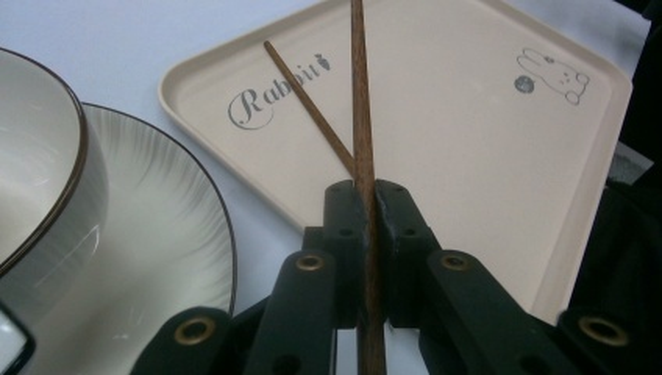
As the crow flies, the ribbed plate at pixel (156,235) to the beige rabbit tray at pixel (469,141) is 215 millimetres.
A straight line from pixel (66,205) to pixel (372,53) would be 251 millimetres long.
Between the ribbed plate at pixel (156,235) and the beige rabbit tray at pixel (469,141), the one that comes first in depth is the ribbed plate.
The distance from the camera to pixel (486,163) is 242 millimetres.
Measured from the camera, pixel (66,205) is 90 millimetres away.
